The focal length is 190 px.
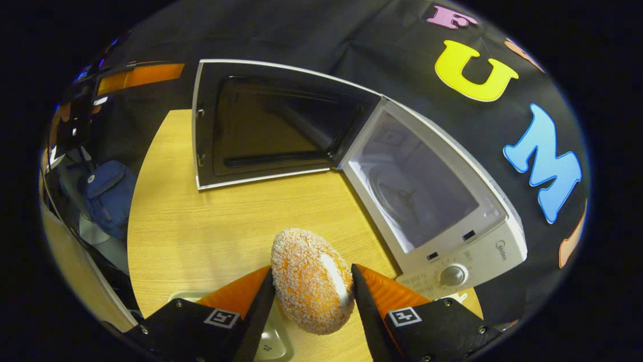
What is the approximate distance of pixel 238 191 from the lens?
0.312 metres

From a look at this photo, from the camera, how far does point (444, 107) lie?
0.513 meters

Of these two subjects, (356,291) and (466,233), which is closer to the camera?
(356,291)

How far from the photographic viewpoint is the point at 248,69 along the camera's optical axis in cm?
17.2

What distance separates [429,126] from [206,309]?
1.176 feet

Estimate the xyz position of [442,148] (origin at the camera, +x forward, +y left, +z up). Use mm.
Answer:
(239, -189, 60)

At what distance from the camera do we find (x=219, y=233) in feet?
0.786

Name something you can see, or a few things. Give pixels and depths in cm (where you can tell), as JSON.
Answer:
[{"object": "blue bag", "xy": [107, 194]}, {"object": "white microwave", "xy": [437, 211]}, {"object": "sugar-crusted bread roll", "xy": [311, 280], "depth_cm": 10.2}, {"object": "cream dish", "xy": [273, 338]}]

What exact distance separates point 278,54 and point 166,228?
36.65 inches

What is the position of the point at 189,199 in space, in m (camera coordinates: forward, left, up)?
(0.256, 0.226, -0.032)

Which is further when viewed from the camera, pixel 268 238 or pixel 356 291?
pixel 268 238

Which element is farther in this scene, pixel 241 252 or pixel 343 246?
pixel 343 246

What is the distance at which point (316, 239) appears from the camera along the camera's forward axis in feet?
0.448

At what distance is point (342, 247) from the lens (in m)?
0.306

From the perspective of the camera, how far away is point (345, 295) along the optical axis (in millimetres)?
100

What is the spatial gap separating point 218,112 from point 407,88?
78.4 cm

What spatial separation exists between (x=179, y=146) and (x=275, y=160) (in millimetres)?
256

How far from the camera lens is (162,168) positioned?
0.892 ft
